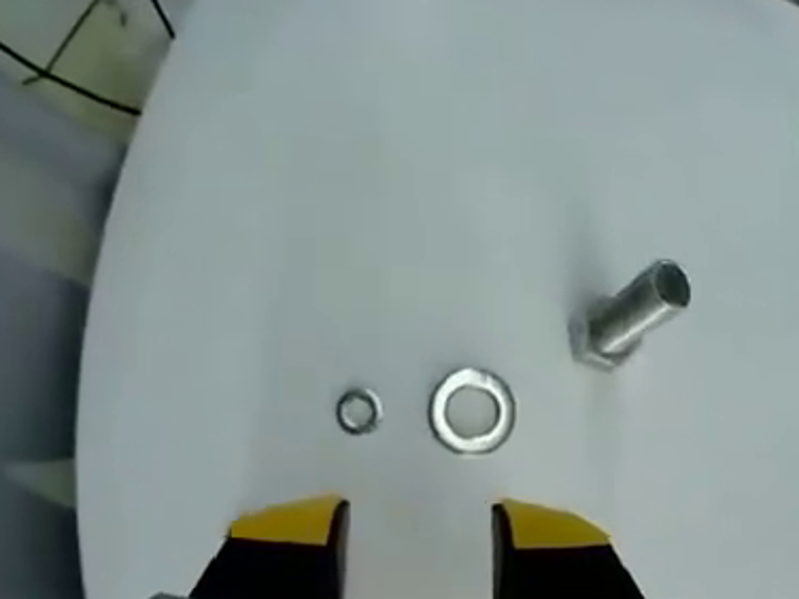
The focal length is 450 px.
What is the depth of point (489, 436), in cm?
17.7
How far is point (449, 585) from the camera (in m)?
0.16
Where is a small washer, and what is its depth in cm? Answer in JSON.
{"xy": [462, 379], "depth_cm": 18.4}
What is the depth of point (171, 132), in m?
0.23
